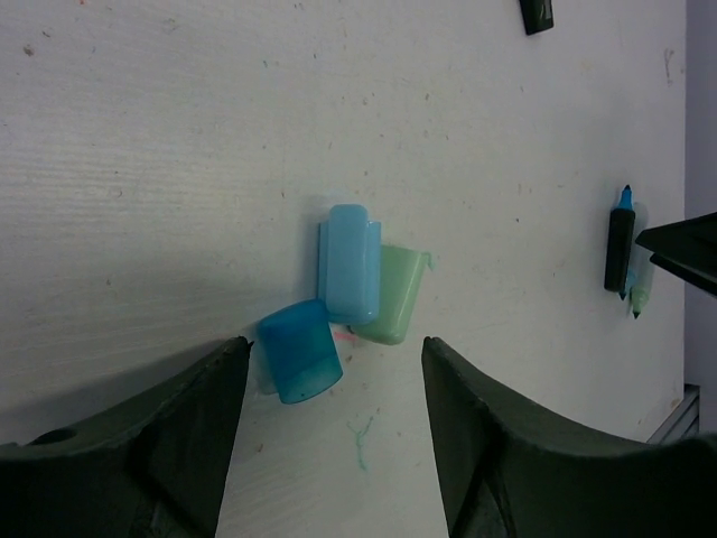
Query: How far do the arm's fingertips sit from the mint cap seen at (392, 294)? Tell me briefly.
Result: Approximately 3.8 cm.
Query: Is the light blue cap seen at (348, 260) on the gripper's line, within 2 cm?
Result: yes
Query: What is the remaining forward travel for the fingers to reach the light blue cap seen at (348, 260)? Tell me briefly.
Result: The light blue cap seen at (348, 260): 3.0 cm.
